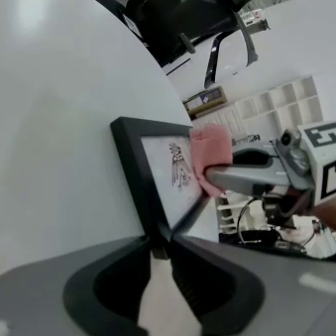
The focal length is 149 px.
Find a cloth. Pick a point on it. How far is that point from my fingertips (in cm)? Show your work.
Where the fingertips would meet: pixel (166, 230), depth ≈ 11.0 cm
Cloth: pixel (209, 154), depth ≈ 18.3 cm
Ahead = object depth - fingertip depth = 18.3 - 11.0 = 7.3 cm
Right of the fingertips ≈ 5.9 cm
Down from the fingertips ≈ -6.2 cm
Total distance = √(ahead² + right² + down²) = √(7.3² + 5.9² + (-6.2)²) = 11.2 cm
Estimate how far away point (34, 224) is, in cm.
5.9
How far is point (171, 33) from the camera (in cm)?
76.4
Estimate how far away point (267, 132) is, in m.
1.82
